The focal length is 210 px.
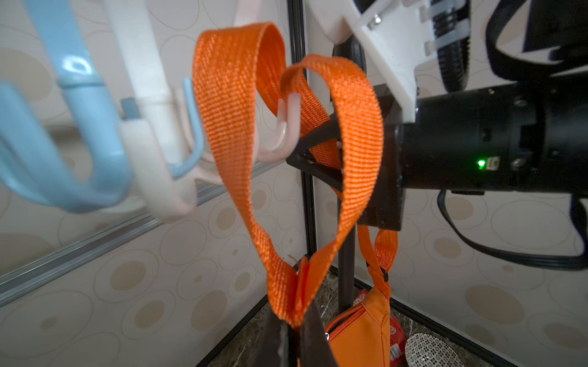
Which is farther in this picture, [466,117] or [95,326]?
[95,326]

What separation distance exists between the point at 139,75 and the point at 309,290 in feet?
0.31

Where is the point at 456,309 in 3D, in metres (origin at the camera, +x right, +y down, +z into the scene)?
(0.463, 0.331, 0.574)

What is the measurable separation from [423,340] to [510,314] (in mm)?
220

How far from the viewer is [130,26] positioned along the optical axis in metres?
0.07

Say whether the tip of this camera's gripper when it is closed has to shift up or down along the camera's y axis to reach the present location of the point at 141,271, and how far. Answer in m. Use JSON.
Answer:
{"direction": "down", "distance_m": 0.120}

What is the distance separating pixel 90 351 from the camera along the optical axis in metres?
0.38

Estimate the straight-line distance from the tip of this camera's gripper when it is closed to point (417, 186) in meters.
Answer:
0.10

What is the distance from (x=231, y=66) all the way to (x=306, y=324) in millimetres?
84

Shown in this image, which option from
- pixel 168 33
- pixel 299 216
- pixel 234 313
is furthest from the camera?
pixel 299 216

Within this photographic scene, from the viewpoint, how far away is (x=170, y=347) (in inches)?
19.92

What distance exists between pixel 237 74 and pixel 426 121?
0.349ft

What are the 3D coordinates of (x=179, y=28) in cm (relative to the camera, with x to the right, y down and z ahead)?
(-20.8, -27.0, 38.2)

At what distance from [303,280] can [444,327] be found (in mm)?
778

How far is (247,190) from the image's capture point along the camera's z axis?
66mm

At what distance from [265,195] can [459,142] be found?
56.4 centimetres

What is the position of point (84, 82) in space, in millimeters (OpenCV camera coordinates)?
(-64, -29, 64)

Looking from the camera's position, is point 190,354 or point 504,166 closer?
point 504,166

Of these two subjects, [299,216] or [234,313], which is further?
[299,216]

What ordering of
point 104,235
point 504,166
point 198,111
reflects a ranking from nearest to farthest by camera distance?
1. point 198,111
2. point 504,166
3. point 104,235

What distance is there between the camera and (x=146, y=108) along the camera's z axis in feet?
0.25

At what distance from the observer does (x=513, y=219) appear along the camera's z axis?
42.7 cm

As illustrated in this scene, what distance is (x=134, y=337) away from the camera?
44.0 centimetres

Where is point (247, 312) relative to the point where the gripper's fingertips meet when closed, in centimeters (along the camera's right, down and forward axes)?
(-14.7, 35.0, 58.5)

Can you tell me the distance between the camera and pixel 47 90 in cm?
28.2

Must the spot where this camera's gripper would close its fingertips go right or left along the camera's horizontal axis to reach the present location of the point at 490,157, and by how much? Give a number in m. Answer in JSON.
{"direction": "right", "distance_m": 0.098}

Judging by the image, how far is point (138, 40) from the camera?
0.07 metres
